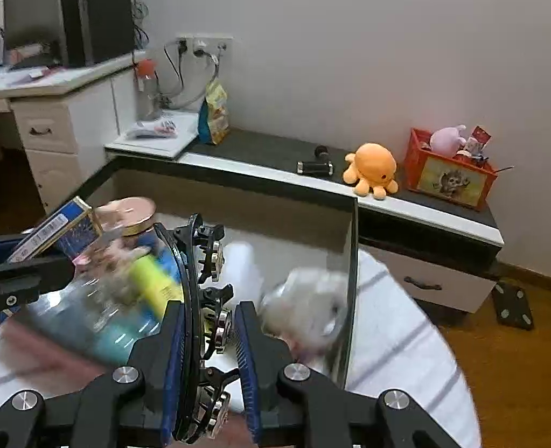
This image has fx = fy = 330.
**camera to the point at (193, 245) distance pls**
129 mm.

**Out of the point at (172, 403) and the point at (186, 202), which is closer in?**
The point at (172, 403).

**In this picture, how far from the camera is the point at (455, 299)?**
1105 mm.

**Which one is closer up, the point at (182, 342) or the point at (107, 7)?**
The point at (182, 342).

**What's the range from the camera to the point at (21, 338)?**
193 mm.

